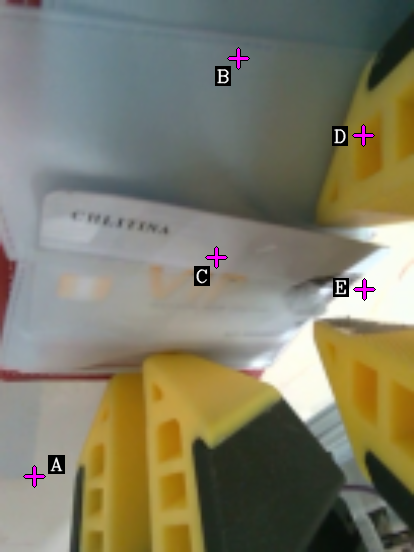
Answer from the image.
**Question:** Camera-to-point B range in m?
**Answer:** Roughly 0.065 metres.

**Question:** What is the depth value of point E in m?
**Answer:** Roughly 0.135 metres.

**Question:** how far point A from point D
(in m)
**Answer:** Roughly 0.225 metres.

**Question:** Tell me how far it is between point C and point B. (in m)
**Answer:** Roughly 0.043 metres.

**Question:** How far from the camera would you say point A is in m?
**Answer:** Roughly 0.188 metres.

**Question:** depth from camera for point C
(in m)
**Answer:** Roughly 0.085 metres.

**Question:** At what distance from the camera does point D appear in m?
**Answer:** Roughly 0.069 metres.

